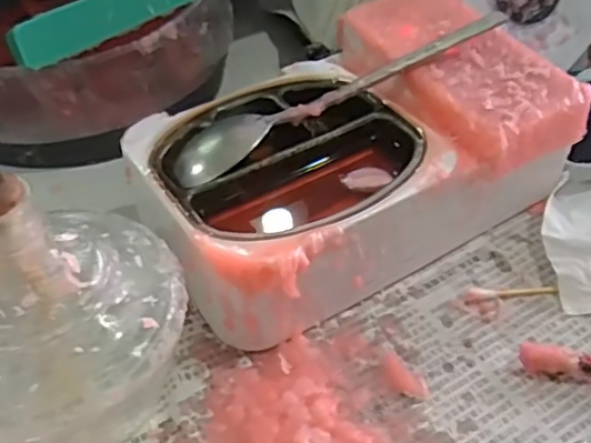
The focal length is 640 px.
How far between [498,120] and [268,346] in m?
0.14

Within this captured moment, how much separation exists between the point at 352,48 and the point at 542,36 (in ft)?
0.38

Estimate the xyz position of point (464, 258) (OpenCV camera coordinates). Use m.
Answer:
(0.079, 0.018, 0.299)

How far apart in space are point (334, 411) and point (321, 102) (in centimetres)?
13.2

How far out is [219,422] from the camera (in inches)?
9.18

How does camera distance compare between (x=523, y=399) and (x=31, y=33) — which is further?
(x=31, y=33)

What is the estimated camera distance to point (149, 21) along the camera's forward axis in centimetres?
34.1

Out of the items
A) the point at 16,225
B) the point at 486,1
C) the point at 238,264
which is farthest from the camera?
the point at 486,1

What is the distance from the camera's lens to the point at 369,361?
0.26 m

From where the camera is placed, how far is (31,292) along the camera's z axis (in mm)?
192

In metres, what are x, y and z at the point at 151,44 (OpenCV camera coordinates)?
(-0.077, -0.094, 0.344)

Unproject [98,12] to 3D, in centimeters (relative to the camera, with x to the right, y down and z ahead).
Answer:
(-10.0, -10.5, 32.7)

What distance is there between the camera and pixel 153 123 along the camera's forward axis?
0.951 feet

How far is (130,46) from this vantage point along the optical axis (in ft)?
1.12

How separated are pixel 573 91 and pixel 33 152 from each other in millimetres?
272

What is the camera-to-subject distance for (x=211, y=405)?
23.8cm

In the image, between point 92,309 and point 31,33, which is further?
point 31,33

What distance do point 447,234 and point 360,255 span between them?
55mm

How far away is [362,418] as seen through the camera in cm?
23.7

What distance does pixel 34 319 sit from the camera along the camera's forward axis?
0.624 ft

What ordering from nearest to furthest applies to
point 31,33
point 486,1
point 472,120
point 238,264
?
point 238,264 → point 472,120 → point 31,33 → point 486,1

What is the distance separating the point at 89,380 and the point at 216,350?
75mm

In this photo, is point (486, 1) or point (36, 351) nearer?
point (36, 351)
